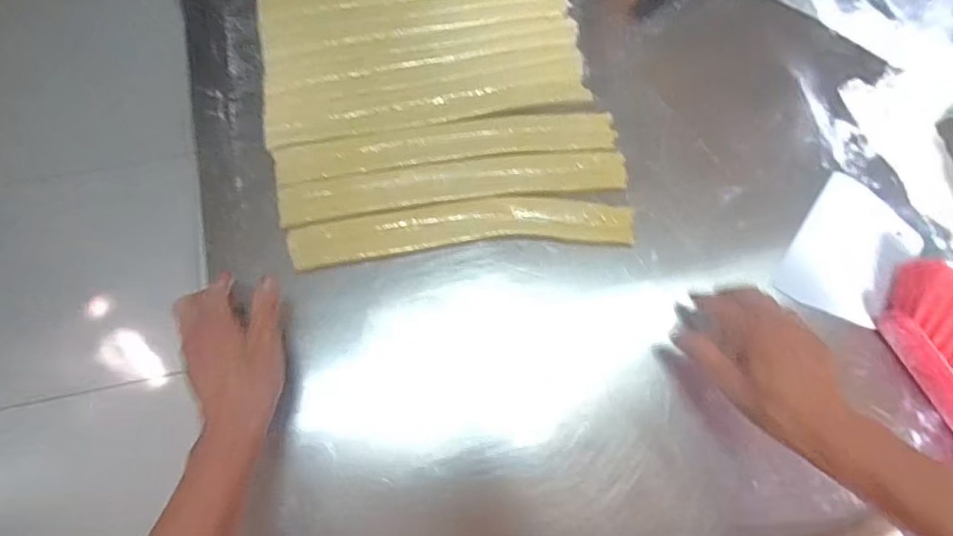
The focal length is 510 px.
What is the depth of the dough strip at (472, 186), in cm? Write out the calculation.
Endpoints: (277, 206), (625, 165)
Physical span ≈ 35.2 cm
Span in the image = √((625 - 277)² + (206 - 165)²) = 350 px
Distance = focal length × physical span / span in the image = 510 × 35.2 / 350 = 51.3 cm
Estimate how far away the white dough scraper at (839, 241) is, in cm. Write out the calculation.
Endpoints: (869, 189), (800, 304)
Physical span ≈ 13.2 cm
Span in the image = √((869 - 800)² + (304 - 189)²) = 134 px
Distance = focal length × physical span / span in the image = 510 × 13.2 / 134 = 50.2 cm
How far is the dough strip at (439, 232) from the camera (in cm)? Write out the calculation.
Endpoints: (286, 243), (633, 215)
Physical span ≈ 34.2 cm
Span in the image = √((633 - 286)² + (243 - 215)²) = 348 px
Distance = focal length × physical span / span in the image = 510 × 34.2 / 348 = 50.1 cm
